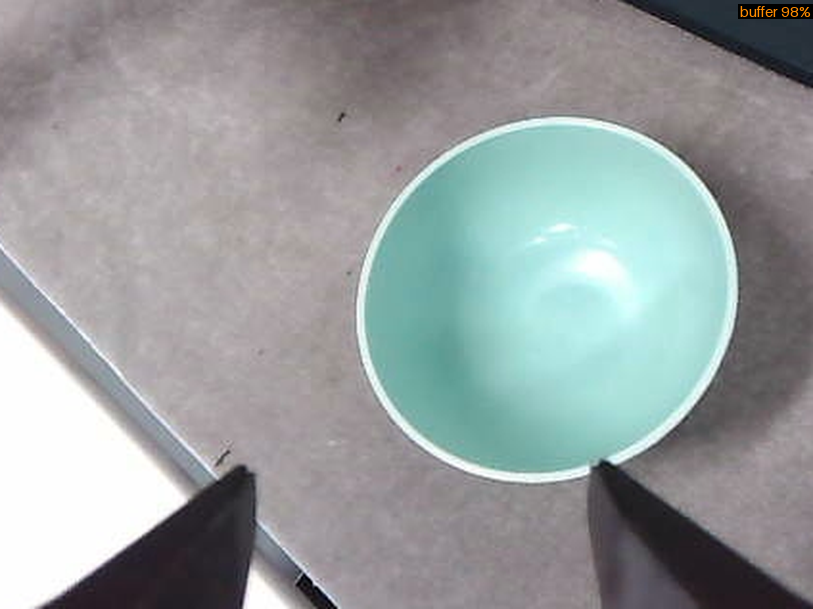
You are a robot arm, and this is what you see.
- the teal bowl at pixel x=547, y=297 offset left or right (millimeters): right: 47
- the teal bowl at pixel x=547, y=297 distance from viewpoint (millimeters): 314
